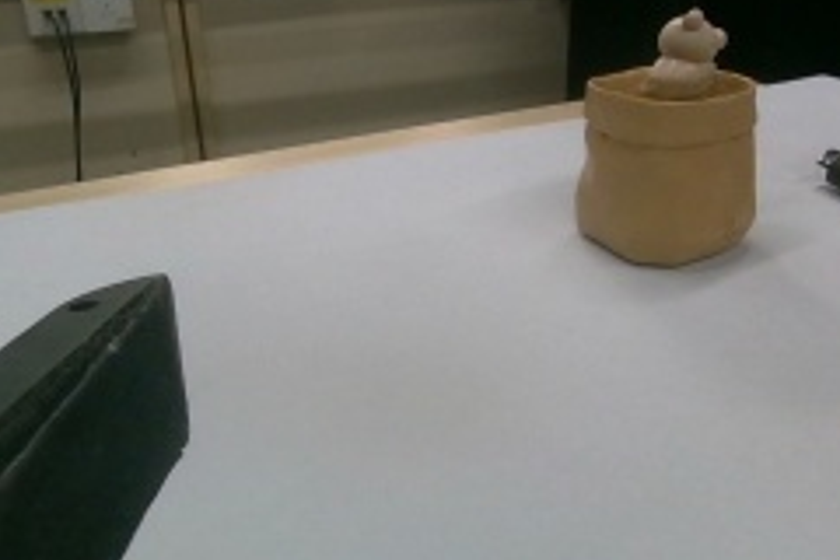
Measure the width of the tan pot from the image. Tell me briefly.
About 8 centimeters.
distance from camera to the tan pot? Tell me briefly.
It's about 33 centimeters away.
